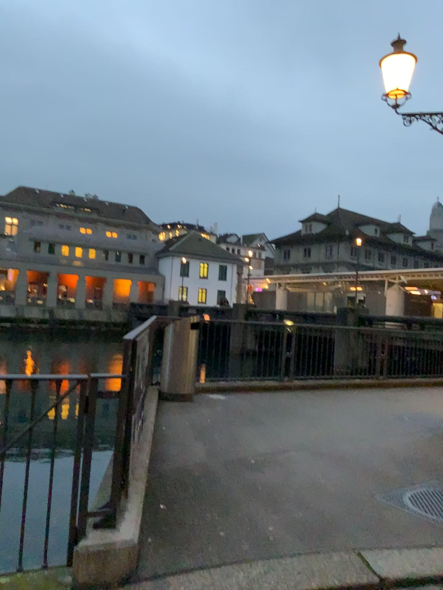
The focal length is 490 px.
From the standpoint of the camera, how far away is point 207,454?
4.28 metres

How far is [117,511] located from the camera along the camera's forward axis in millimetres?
2715

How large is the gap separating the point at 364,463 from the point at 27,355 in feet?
10.4

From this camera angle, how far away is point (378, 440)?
4.91m

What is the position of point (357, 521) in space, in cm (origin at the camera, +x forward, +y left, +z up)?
(323, -90, -154)

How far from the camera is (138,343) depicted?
2.70 meters

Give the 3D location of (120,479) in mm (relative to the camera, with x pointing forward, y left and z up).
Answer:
(2766, 569, -1079)

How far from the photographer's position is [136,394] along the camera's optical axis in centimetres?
276

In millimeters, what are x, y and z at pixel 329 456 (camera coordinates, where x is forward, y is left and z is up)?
(4430, -990, -1520)

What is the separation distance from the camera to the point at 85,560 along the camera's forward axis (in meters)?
2.42

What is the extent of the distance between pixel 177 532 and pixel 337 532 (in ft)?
3.25

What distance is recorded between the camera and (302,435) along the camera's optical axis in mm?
4973

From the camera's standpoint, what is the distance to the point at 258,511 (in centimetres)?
326

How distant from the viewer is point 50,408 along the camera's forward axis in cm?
246

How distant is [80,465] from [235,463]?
1880 millimetres
